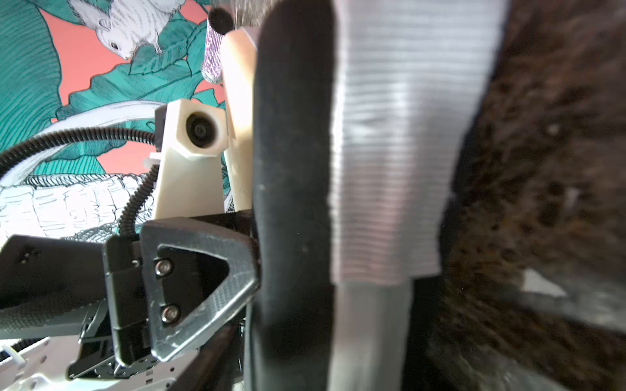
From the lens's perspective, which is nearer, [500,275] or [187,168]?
[500,275]

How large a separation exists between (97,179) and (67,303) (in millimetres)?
533

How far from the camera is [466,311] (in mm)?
74

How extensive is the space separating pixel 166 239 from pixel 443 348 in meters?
0.128

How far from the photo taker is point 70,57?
1.591 feet

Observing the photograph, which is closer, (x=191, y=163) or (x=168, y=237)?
(x=168, y=237)

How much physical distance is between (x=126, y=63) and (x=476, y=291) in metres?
0.750

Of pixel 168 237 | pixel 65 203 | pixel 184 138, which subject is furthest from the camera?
pixel 65 203

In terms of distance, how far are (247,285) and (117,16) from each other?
0.742m

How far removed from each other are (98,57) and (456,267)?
2.495 feet

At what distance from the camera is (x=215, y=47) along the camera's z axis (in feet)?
1.199

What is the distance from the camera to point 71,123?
49.5 cm

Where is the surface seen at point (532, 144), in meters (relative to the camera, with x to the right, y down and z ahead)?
(0.052, -0.012, 0.051)

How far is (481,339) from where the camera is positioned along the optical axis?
7.1 cm

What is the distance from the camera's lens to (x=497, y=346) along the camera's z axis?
66 millimetres

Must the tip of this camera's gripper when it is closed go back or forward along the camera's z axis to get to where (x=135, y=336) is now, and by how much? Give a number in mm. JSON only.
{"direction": "forward", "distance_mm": 21}

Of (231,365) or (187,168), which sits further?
(187,168)

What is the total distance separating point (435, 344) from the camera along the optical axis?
89mm

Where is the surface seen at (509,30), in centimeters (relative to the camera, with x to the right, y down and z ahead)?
(4.6, -3.7, 5.0)

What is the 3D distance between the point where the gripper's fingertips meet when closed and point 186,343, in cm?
6.1

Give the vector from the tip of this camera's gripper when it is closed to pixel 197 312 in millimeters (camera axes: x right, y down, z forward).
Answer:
(-54, -6, 1)

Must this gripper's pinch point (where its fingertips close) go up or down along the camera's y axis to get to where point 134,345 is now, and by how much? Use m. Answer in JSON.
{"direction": "down", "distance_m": 0.019}

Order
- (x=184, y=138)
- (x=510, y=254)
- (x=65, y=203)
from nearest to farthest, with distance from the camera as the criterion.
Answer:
(x=510, y=254) < (x=184, y=138) < (x=65, y=203)

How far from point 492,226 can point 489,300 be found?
0.072 ft

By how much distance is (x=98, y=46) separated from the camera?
50.2 centimetres

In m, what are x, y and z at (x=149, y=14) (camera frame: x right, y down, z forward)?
(-0.391, -0.424, 0.535)

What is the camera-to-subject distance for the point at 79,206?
516 mm
